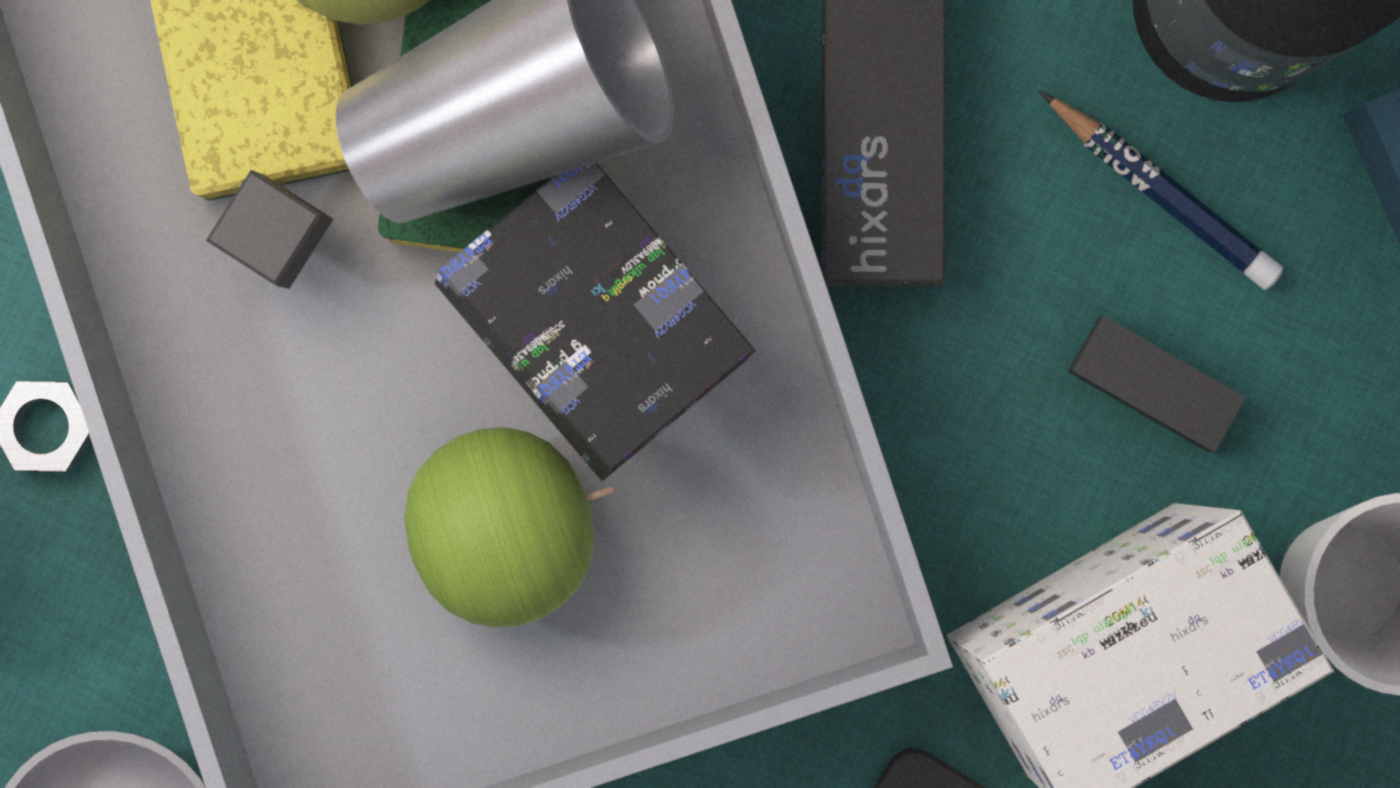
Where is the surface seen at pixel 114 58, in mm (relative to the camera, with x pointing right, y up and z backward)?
(-216, 124, -1311)

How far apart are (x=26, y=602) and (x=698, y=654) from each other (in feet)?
0.817

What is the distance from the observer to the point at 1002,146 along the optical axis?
1313 mm

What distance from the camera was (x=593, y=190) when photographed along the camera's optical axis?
1.242 meters

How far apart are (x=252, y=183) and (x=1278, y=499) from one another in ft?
1.290

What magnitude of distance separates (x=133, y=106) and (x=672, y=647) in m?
0.282

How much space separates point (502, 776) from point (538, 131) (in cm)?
25.5

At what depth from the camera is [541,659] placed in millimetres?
1307

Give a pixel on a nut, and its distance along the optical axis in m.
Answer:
(16, 439), 1.296 m

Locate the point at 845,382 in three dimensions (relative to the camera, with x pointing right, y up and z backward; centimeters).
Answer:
(5.1, 0.4, -123.7)

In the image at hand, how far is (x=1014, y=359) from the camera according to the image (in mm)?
1312

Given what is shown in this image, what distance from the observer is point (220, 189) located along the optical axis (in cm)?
128.1

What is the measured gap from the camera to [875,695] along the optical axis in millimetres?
1310

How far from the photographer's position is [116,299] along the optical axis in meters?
1.309

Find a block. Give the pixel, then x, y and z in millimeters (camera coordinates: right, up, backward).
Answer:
(269, 229), at (-152, 58, -1251)

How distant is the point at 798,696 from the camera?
1243mm
